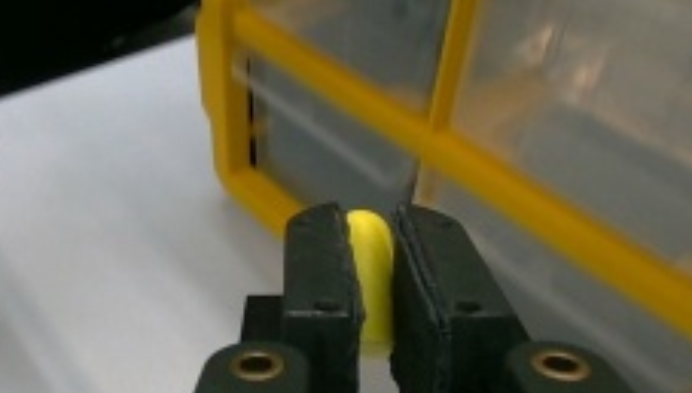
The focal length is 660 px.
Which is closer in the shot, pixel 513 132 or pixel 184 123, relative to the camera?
pixel 513 132

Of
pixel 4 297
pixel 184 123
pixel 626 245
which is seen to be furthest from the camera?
pixel 184 123

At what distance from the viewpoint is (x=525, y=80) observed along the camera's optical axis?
21.0 centimetres

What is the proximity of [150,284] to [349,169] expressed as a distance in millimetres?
119

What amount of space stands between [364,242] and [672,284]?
0.130 meters

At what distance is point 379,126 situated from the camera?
0.853 ft

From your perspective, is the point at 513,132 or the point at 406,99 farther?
the point at 406,99

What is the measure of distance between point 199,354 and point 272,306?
0.224 meters

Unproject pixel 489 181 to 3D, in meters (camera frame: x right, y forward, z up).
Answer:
(0.049, 0.230, 0.005)

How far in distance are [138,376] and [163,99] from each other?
8.80 inches

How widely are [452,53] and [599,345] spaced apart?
11.2 cm

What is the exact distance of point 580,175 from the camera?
0.687 feet

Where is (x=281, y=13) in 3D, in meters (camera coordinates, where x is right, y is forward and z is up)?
(-0.028, 0.286, 0.078)

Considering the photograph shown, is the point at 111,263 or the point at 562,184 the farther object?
the point at 111,263

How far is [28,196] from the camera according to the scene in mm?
370

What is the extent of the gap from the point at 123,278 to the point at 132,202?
0.192ft

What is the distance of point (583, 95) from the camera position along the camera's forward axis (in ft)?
0.648

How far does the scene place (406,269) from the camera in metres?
0.092

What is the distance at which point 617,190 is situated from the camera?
0.202 metres

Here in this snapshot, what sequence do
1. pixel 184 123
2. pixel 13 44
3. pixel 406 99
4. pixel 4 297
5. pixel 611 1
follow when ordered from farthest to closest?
pixel 13 44
pixel 184 123
pixel 4 297
pixel 406 99
pixel 611 1

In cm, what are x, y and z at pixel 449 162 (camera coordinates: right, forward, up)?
(3.7, 24.0, 1.2)

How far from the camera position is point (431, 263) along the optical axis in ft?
0.294

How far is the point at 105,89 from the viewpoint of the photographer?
0.456 meters
